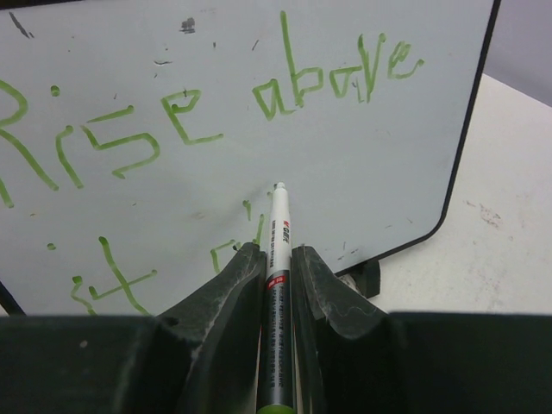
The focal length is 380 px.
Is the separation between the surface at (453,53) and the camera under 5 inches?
no
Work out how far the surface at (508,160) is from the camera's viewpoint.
about 395 millimeters
